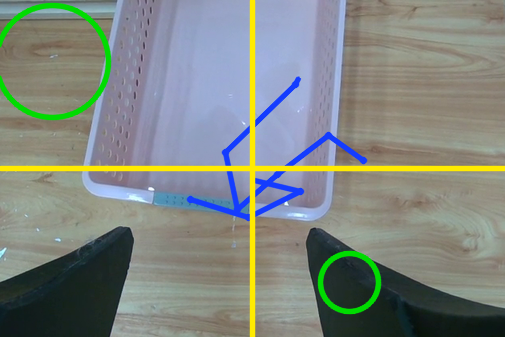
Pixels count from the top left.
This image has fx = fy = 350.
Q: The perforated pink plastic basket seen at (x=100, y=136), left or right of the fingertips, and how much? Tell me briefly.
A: 11.1 centimeters left, approximately.
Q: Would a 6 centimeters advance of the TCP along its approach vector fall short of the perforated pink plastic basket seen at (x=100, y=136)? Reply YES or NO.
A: YES
